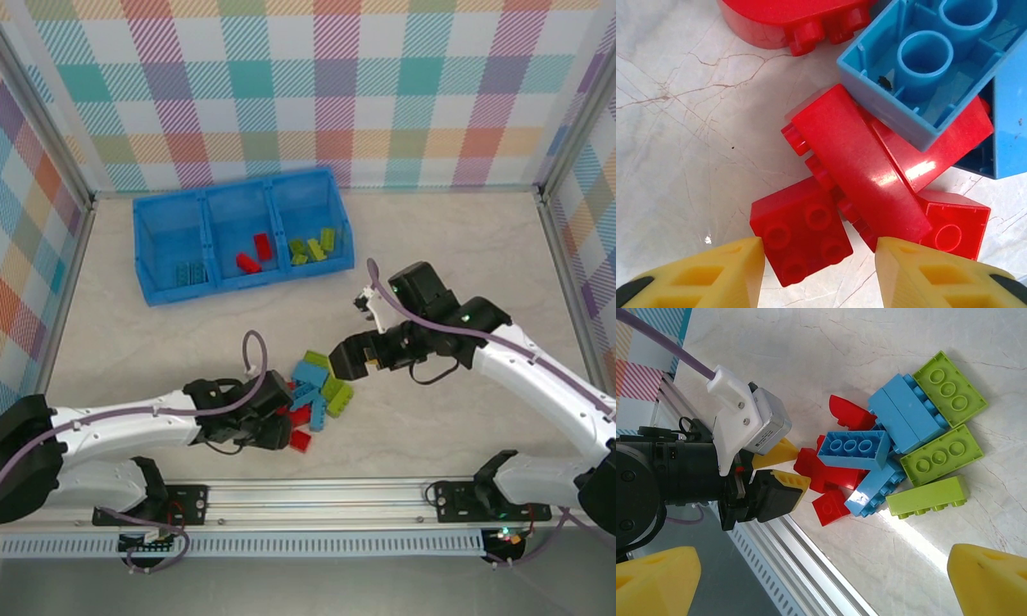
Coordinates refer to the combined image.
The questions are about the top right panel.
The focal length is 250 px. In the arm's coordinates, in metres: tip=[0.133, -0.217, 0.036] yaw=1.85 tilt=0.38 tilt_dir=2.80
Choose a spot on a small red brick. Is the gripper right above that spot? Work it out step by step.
Small red brick: pixel (802, 240)
Where the gripper would land: (819, 250)
Gap right in the image ≈ -0.006 m
Gap up in the image ≈ 0.004 m
Image right, in the arm's axes = (cos(yaw), sin(yaw)) = (cos(1.85), sin(1.85)) = (-0.276, 0.961)
Image up, in the arm's axes = (-sin(yaw), cos(yaw)) = (-0.961, -0.276)
Move = gap right · image right + gap up · image up = -0.006 · (-0.276, 0.961) + 0.004 · (-0.961, -0.276) = (-0.002, -0.007) m
New position = tip + move = (0.133, -0.217) + (-0.002, -0.007) = (0.131, -0.224) m
Length of the move = √((-0.002)² + (-0.007)²) = 0.007 m
Lined up (within 0.02 m)? 0.007 < 0.02, so yes
